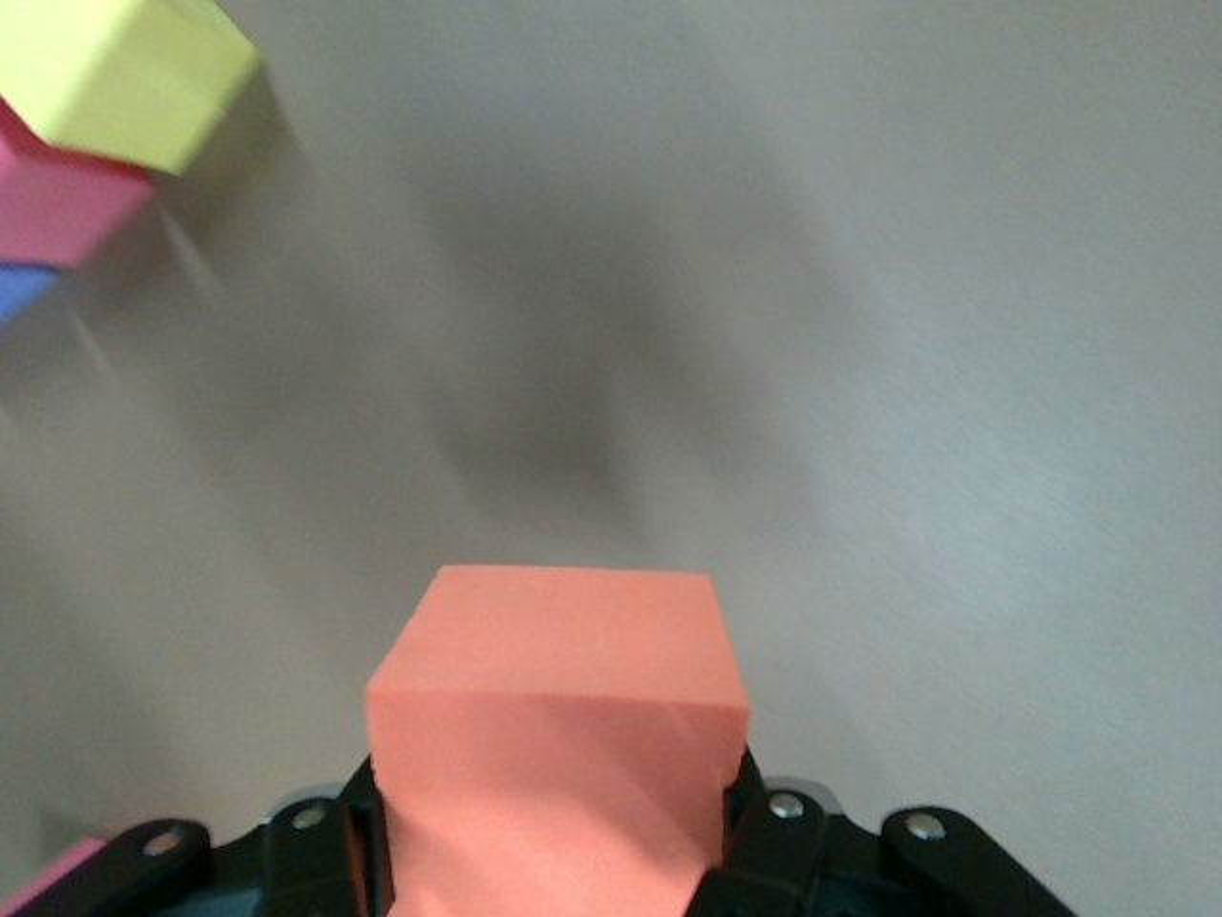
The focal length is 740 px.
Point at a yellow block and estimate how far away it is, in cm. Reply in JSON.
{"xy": [134, 81], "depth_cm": 25.3}
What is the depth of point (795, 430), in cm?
27.5
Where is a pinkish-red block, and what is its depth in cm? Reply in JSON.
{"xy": [65, 199], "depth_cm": 29.5}
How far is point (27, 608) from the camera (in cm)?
37.9
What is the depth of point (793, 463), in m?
0.278
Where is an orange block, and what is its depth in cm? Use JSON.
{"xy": [558, 711], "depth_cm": 11.5}
